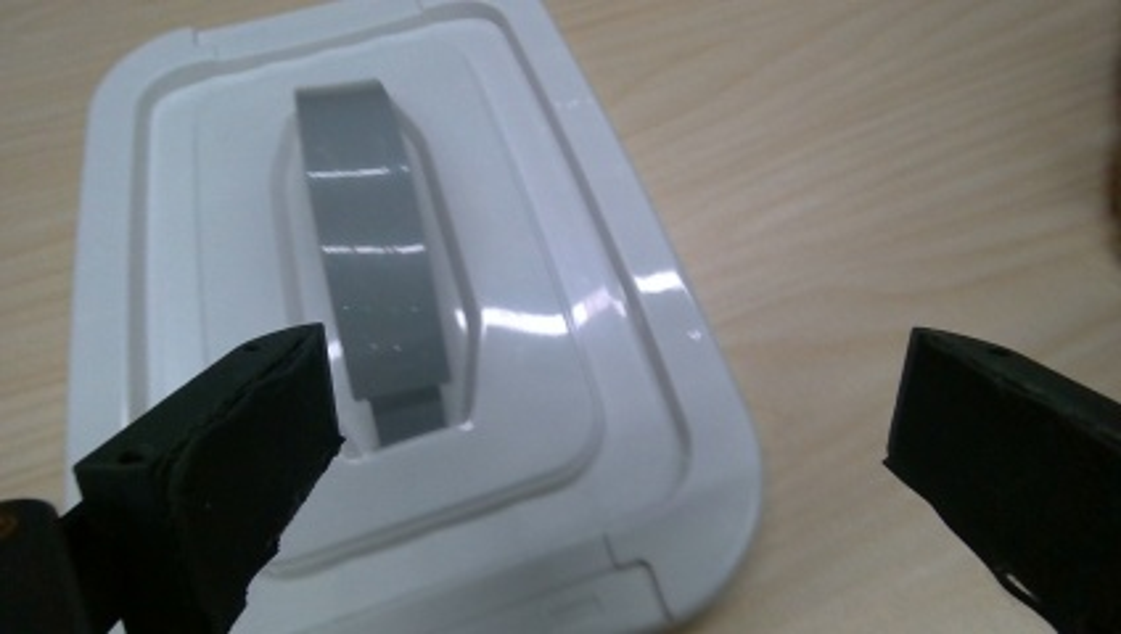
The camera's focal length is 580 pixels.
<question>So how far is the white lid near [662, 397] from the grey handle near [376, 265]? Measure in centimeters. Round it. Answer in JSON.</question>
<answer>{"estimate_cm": 8}</answer>
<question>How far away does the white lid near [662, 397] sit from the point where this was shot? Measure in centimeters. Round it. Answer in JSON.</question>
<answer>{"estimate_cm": 15}</answer>
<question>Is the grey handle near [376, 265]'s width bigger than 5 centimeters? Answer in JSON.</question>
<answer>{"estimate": false}</answer>
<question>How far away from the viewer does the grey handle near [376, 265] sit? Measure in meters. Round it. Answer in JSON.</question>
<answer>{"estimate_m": 0.13}</answer>
